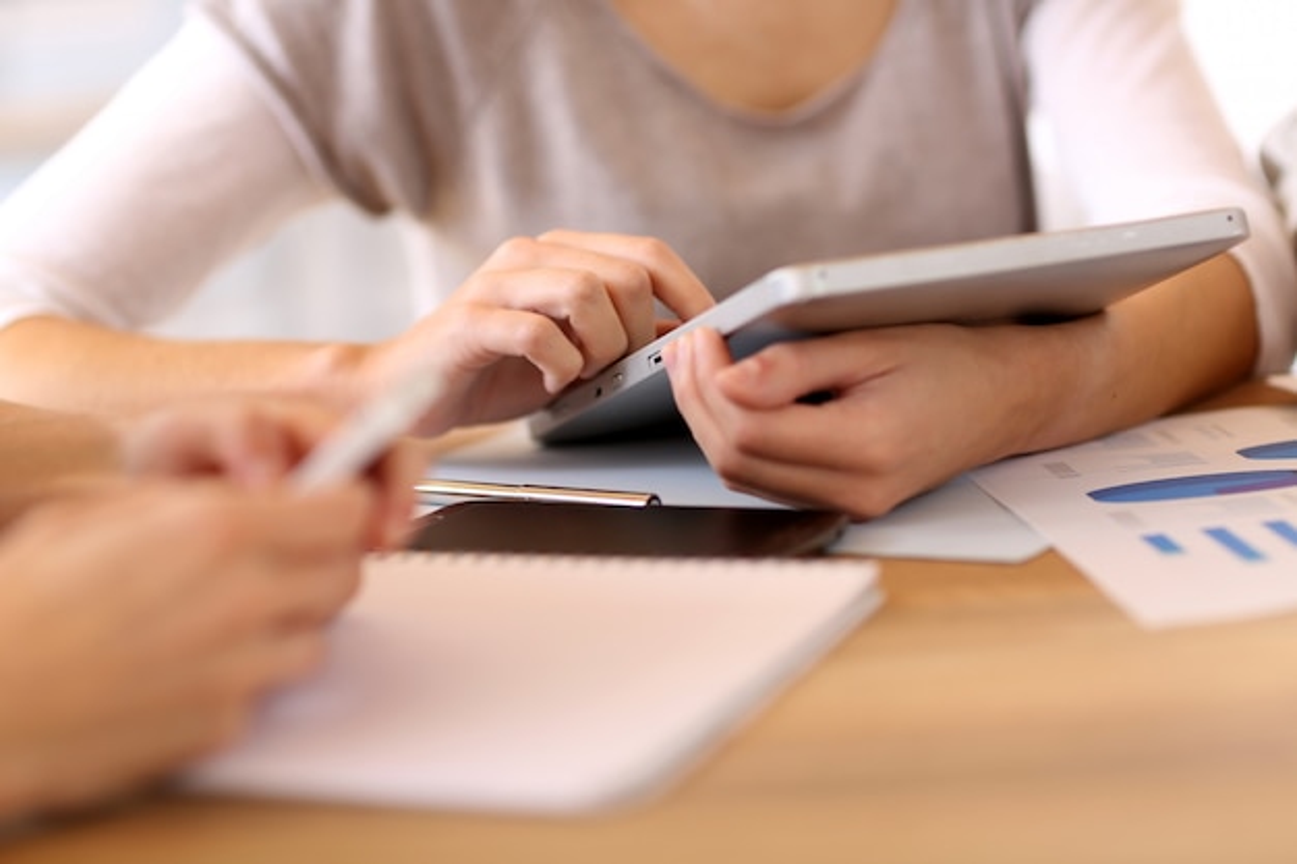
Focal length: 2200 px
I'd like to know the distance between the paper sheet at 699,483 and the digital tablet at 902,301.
About 14cm

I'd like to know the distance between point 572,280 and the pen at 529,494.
About 8cm

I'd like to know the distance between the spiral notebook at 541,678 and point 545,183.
About 58cm

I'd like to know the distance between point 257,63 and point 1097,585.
About 55cm

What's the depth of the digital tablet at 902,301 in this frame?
About 68cm

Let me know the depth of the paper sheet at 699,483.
About 80cm

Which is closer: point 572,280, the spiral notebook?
The spiral notebook

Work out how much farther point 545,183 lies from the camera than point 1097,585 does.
About 47cm

